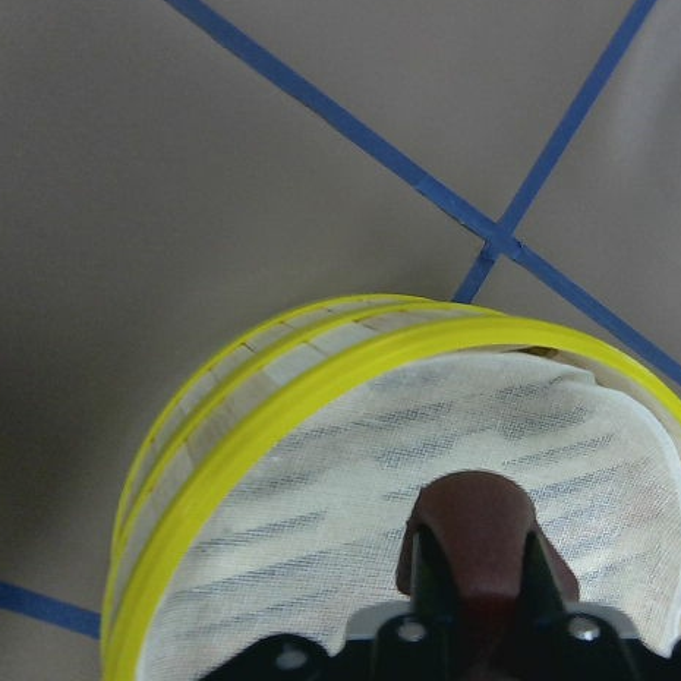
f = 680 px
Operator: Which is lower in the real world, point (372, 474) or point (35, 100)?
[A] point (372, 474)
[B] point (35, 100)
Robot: B
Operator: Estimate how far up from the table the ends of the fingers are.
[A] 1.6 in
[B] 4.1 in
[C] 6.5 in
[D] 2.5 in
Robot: C
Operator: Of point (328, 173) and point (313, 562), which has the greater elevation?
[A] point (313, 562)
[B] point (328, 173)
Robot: A
